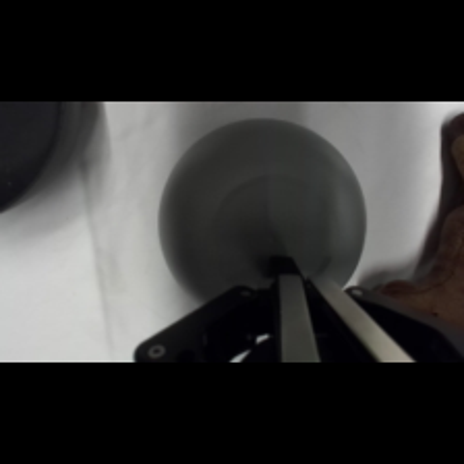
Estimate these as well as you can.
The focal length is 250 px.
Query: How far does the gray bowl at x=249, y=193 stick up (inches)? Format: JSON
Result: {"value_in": 2.7}
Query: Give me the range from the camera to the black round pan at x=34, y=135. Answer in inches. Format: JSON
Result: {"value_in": 7.9}
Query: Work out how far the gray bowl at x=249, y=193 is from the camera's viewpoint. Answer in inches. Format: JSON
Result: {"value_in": 6.2}
